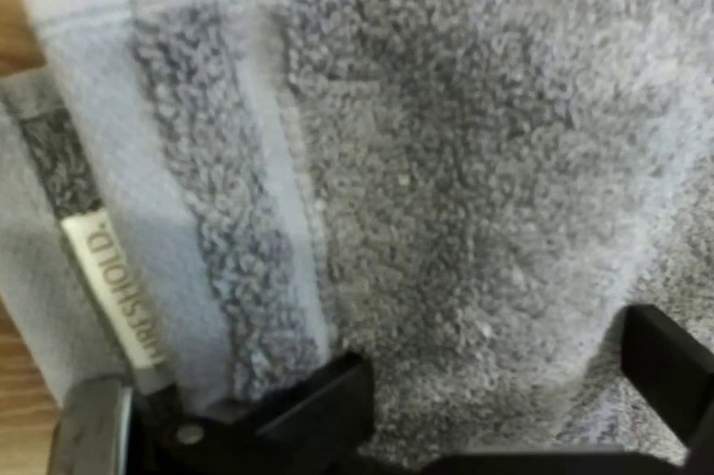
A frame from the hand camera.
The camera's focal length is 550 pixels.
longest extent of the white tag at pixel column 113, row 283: 34 mm.
